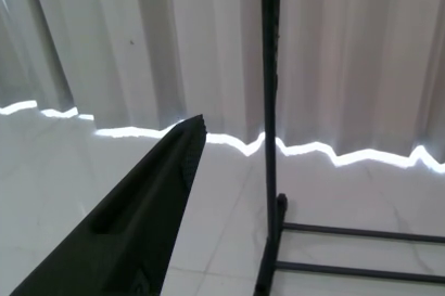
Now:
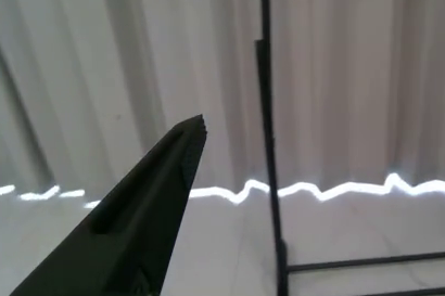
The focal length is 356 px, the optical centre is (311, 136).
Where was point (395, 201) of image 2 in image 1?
[418, 176]
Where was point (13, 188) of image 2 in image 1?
[35, 103]
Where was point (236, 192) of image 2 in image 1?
[247, 143]
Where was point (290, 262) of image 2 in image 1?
[287, 220]
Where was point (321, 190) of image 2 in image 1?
[337, 153]
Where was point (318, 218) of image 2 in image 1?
[328, 183]
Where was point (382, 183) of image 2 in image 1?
[407, 155]
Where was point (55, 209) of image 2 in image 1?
[74, 131]
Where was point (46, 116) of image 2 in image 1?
[64, 33]
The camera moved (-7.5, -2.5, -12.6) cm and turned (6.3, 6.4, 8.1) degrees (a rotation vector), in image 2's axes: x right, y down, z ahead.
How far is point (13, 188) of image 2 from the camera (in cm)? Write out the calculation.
Match in image 1: (35, 103)
Lens distortion: small
With the camera's turn undone = (35, 103) rotated by (-6.3, -6.4, -8.1) degrees = (-35, 187)
Shift in x = -35 - 13 = -48 px
Pixels from centre = -35 - 311 = -346 px
Depth = (focal length * move right - pixels from centre * move ahead) / shift = (356 * (-7.5) - (-346) * (-12.6)) / (-48) = (-2670 - 4359.6) / (-48) = -7029.6 / (-48) = 146.5 cm
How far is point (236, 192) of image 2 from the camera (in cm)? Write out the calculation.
Match in image 1: (247, 143)
Lens distortion: small
With the camera's turn undone = (247, 143) rotated by (-6.3, -6.4, -8.1) degrees = (209, 195)
Shift in x = 209 - 236 = -27 px
Pixels from centre = 209 - 311 = -102 px
Depth = (focal length * move right - pixels from centre * move ahead) / shift = (356 * (-7.5) - (-102) * (-12.6)) / (-27) = (-2670 - 1285.2) / (-27) = -3955.2 / (-27) = 146.5 cm
